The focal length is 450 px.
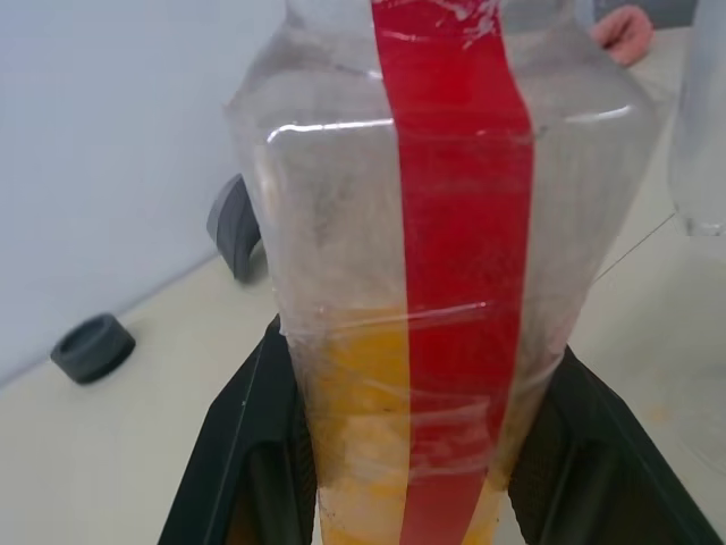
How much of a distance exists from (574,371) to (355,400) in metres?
0.032

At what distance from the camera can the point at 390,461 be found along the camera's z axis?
64 mm

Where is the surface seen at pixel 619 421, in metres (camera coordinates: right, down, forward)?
(0.035, 0.020, 0.062)

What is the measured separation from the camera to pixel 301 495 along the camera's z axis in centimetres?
6.3

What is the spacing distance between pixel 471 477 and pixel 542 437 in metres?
0.012

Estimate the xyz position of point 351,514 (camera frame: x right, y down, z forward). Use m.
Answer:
(-0.002, 0.038, 0.073)

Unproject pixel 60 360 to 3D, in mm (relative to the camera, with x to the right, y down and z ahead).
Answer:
(-303, 80, 442)

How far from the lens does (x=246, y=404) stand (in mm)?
60

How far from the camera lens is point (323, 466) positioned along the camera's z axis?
0.227 ft

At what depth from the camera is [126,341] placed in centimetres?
46.8

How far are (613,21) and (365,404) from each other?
32.31 inches

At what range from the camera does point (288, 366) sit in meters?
0.065

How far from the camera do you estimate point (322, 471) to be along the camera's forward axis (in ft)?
0.229

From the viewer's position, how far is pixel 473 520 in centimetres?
7.3

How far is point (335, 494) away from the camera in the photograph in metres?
0.072

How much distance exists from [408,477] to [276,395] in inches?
0.89

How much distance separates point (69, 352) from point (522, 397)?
1.658 ft
